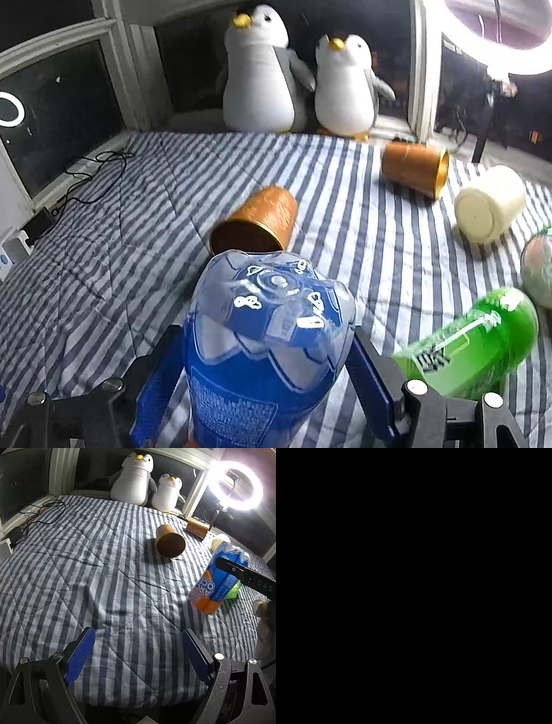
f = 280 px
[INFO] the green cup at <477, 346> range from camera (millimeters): 135
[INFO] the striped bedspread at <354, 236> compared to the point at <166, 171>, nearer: striped bedspread at <354, 236>
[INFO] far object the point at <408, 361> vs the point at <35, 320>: point at <35, 320>
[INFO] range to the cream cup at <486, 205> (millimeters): 248
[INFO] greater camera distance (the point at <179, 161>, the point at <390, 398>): point at <179, 161>
